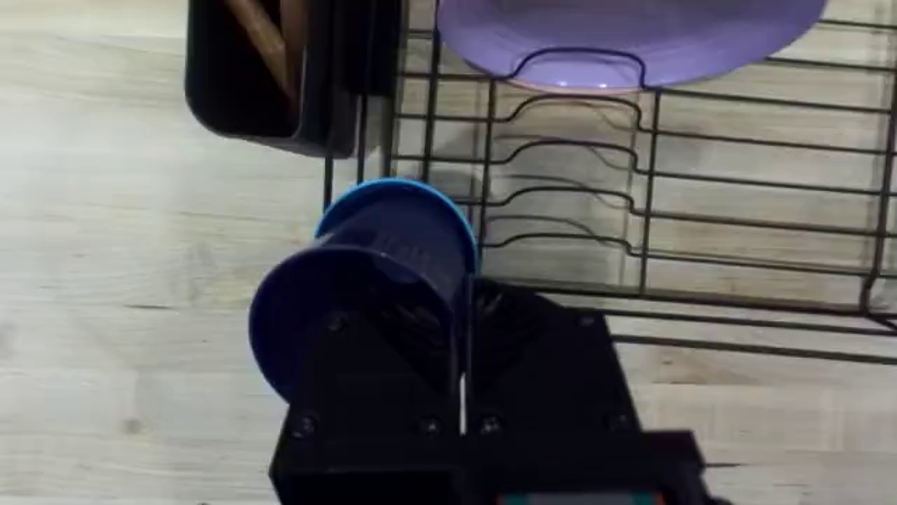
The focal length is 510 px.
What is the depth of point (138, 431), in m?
0.359
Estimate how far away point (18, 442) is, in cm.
35.8
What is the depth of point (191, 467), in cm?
36.1
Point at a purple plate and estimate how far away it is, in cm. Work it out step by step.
Position in the image: (695, 39)
Opposite edges: (449, 46), (786, 46)
Size in the image = 786 - 449 = 337 px
Physical size ~ 17.4 cm
Depth = focal length * physical size / size in the image = 510 * 17.4 / 337 = 26.3 cm
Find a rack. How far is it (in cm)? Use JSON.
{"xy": [631, 180], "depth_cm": 35.4}
